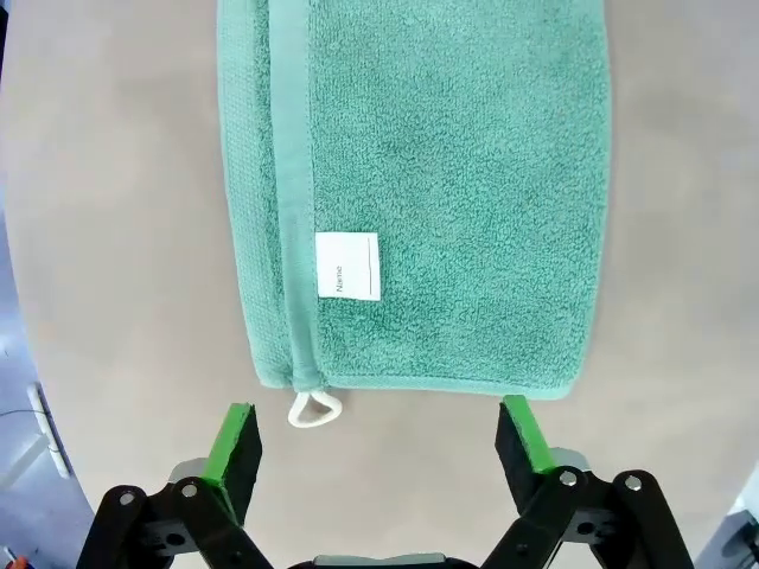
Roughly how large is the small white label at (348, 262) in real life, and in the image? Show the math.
Actual size ≈ 3.2 cm
Edges: (348, 232), (348, 298)
Size in the image = 298 - 232 = 66 px
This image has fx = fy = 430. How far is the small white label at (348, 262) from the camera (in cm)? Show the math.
Depth = focal length * actual size / size in the image = 430 * 3.2 / 66 = 20.8 cm
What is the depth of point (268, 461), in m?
0.254
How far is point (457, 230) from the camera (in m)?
0.199
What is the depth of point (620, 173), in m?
0.186
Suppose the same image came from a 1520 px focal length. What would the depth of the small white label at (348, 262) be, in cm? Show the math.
Depth = focal length * actual size / size in the image = 1520 * 3.2 / 66 = 73.7 cm
